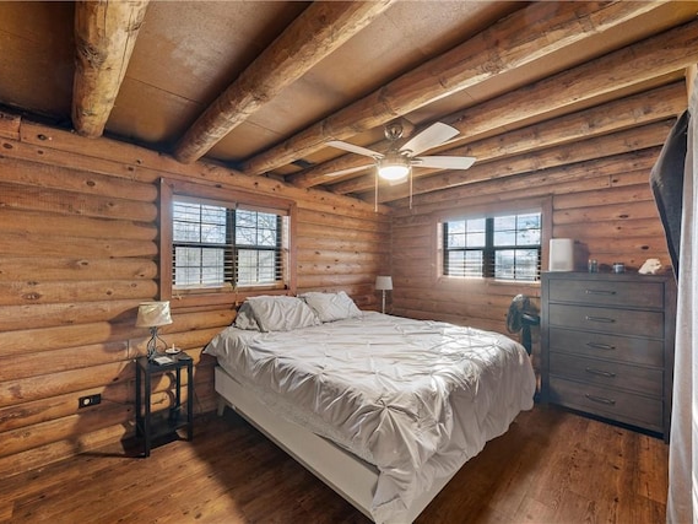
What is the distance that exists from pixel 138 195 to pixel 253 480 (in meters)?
2.47

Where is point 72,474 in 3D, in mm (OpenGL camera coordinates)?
(-1950, -1495, -2156)

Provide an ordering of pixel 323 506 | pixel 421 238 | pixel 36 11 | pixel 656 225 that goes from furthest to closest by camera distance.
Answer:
pixel 421 238 → pixel 656 225 → pixel 323 506 → pixel 36 11

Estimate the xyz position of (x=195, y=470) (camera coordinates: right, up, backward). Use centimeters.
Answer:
(-111, -150, -224)

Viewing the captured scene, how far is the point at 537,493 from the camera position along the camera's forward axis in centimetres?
212

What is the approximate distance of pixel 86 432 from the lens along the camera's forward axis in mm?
2440

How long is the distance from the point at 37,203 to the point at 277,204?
83.4 inches

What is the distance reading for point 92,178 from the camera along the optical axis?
249 cm

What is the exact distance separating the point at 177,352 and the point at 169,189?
149 cm

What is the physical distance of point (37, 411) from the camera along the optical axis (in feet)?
7.38

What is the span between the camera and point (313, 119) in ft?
8.12

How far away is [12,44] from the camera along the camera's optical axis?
1.55 meters

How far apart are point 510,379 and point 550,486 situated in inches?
27.2

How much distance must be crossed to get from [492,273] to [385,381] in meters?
3.15

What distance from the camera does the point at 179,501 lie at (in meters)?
1.95

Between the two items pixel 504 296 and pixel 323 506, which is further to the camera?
pixel 504 296

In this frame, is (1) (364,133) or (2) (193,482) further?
(1) (364,133)

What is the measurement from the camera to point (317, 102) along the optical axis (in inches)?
87.1

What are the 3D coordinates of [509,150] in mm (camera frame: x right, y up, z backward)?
(1379, 966, -2833)

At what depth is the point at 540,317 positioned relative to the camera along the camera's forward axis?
364 cm

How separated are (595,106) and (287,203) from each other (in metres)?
2.96

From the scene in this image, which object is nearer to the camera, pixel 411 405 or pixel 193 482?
pixel 411 405

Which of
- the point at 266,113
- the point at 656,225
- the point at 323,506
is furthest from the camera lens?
the point at 656,225
